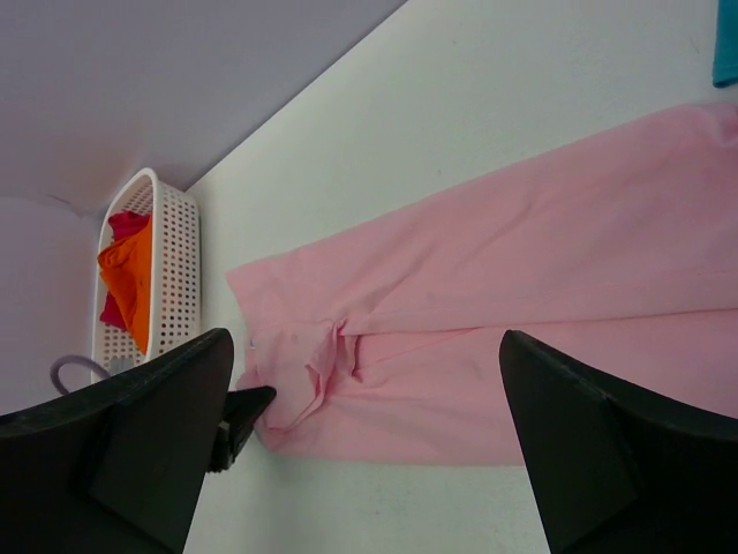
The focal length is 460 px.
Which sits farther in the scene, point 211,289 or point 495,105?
point 211,289

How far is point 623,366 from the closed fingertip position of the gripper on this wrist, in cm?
22.2

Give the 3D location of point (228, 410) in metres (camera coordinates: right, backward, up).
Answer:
(-0.146, -0.480, -0.143)

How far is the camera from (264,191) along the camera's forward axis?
24.46 inches

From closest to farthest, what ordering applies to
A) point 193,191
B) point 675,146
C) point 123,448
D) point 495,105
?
point 123,448, point 675,146, point 495,105, point 193,191

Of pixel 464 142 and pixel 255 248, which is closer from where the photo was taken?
pixel 464 142

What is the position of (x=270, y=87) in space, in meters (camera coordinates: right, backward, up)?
(-0.127, -0.597, 0.249)

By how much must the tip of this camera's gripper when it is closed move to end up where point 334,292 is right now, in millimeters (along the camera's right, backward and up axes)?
(-31, -339, 0)

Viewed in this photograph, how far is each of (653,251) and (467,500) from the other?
0.225m

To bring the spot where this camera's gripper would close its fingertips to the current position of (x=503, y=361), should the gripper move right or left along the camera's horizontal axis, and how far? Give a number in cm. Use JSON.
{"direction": "right", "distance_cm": 4.6}

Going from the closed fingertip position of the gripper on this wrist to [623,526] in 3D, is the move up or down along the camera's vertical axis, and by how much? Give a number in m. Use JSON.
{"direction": "down", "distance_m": 0.024}

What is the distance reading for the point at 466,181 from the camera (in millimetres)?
395

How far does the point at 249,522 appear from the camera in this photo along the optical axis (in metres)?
0.529

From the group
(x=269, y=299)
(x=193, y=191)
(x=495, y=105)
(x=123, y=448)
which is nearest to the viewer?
(x=123, y=448)

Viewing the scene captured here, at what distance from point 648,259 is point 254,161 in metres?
0.523

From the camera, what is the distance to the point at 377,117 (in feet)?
1.596

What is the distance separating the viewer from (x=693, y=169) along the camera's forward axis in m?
0.280

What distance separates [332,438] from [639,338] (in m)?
0.295

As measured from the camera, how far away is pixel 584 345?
308 millimetres

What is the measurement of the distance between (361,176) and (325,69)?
0.600 feet

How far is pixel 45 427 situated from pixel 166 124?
0.666m

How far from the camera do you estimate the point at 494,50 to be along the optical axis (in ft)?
1.303

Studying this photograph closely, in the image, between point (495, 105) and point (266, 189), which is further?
point (266, 189)

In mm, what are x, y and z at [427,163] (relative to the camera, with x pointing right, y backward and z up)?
(57, -429, 106)

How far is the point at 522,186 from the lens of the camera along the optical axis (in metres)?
0.358

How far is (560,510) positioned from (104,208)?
925 mm

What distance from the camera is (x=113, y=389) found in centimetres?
9.3
